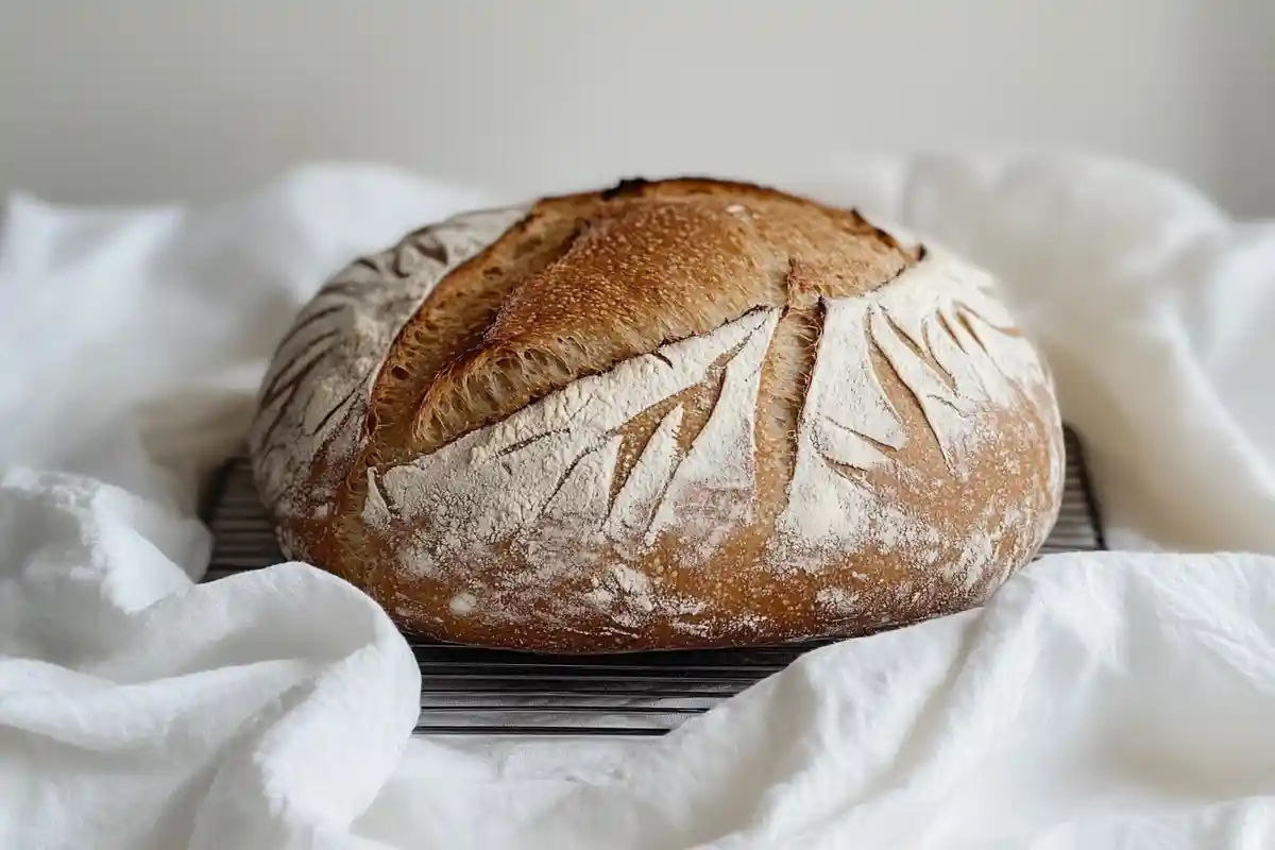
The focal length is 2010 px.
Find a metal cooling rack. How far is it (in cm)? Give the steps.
Location: (561, 677)
Edges: (210, 575), (1103, 543)
Span in pixels = √((1103 - 210)² + (575 - 543)²) = 894 px
Real span ≈ 27.4 cm
Distance from the camera = focal length × real span / span in pixels = 2010 × 27.4 / 894 = 61.6 cm
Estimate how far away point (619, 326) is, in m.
0.61
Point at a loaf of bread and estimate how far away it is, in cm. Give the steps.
Location: (658, 427)
Edges: (256, 421), (1059, 427)
Span in pixels = √((1059 - 256)² + (427 - 421)²) = 803 px
Real span ≈ 24.3 cm
Distance from the camera = focal length × real span / span in pixels = 2010 × 24.3 / 803 = 60.8 cm
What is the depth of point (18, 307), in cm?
81.4
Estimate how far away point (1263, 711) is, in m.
0.55
